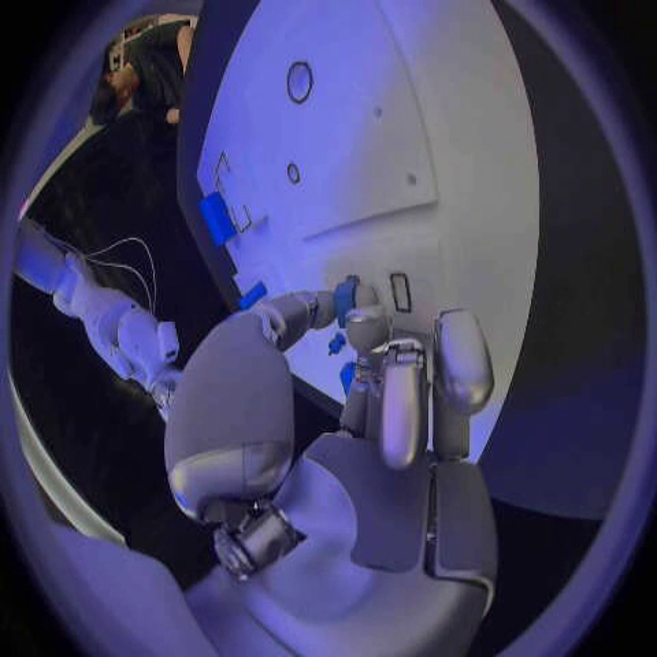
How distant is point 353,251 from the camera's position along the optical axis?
0.420 feet

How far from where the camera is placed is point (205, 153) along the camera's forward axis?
0.590 feet

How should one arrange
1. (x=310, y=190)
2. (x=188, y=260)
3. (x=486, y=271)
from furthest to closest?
1. (x=188, y=260)
2. (x=310, y=190)
3. (x=486, y=271)

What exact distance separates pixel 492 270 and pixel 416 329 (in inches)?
2.43

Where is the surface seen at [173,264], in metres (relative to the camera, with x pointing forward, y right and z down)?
(0.446, -0.505, -0.162)

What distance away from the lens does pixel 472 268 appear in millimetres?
82

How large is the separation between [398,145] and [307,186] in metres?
0.07

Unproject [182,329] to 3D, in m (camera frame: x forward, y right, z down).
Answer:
(0.506, -0.505, 0.001)

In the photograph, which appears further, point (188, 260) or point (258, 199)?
point (188, 260)

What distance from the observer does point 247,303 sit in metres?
0.21

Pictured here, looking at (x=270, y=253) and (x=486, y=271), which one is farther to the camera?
(x=270, y=253)

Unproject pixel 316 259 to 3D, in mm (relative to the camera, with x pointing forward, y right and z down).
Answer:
(158, -14, -49)

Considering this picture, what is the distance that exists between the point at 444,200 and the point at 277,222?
0.14 meters

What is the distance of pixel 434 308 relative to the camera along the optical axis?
109 millimetres

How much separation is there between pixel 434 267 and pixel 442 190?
1.39 inches

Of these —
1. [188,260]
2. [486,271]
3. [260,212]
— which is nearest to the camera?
[486,271]

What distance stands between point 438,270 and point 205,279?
674 mm

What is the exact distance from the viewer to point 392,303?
0.423ft

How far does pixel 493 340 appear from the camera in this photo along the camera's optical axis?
0.09 m

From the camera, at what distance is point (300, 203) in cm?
13.1

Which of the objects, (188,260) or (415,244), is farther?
(188,260)

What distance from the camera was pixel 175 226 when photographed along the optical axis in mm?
426

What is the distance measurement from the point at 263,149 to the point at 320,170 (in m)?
0.07
